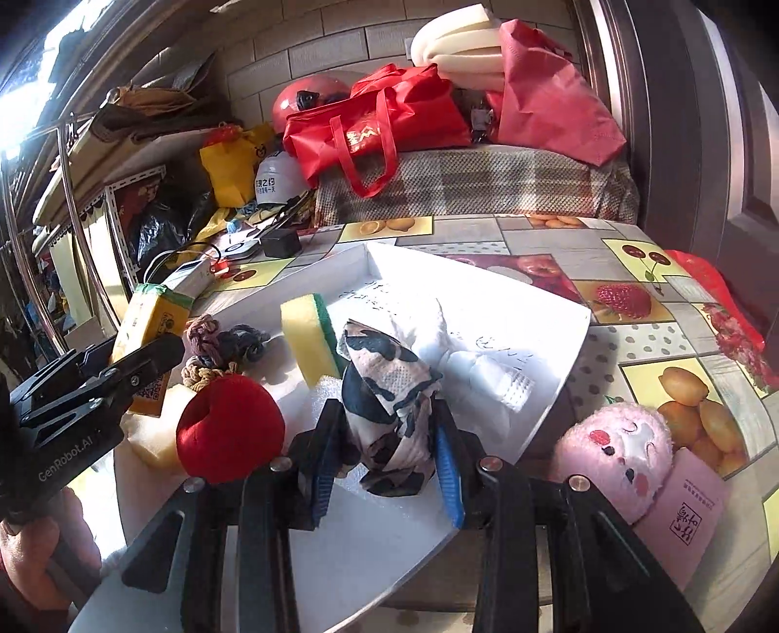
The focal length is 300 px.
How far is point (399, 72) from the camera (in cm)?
50.9
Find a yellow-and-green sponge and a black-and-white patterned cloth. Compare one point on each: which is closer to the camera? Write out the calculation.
Yellow-and-green sponge: pixel (309, 336), depth ≈ 17.2 cm
Black-and-white patterned cloth: pixel (390, 390), depth ≈ 10.3 cm
Compare the depths: 10.3 < 17.2
Answer: black-and-white patterned cloth
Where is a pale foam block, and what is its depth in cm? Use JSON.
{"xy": [151, 438], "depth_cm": 14.8}
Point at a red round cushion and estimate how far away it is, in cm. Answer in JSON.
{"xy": [229, 429], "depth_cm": 12.3}
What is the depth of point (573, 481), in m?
0.07
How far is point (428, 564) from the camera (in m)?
0.11
